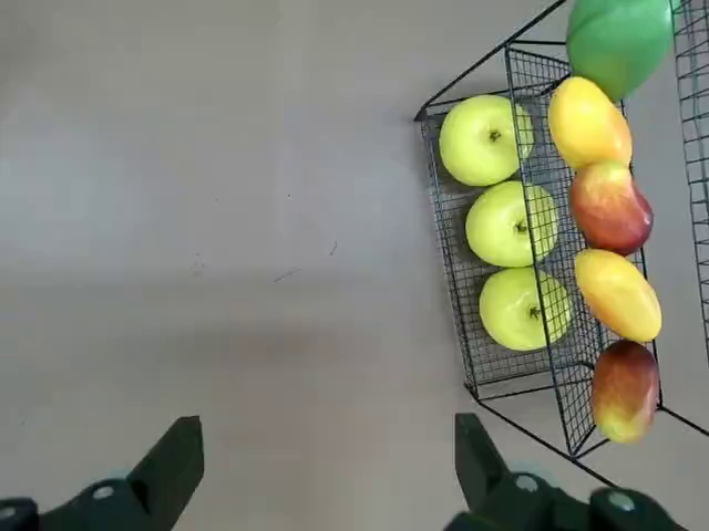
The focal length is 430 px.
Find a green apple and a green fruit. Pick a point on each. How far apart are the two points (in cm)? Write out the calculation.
Green apple: at (499, 231), depth ≈ 50.8 cm
Green fruit: at (618, 39), depth ≈ 33.2 cm
Offset across the image ≈ 14.1 cm
Depth offset = 50.8 − 33.2 = 17.6 cm
Total distance = √(offset across the image² + depth offset²) = √(14.1² + 17.6²) = 22.6 cm
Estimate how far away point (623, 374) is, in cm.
41.6
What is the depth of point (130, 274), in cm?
60.7
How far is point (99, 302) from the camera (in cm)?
61.0
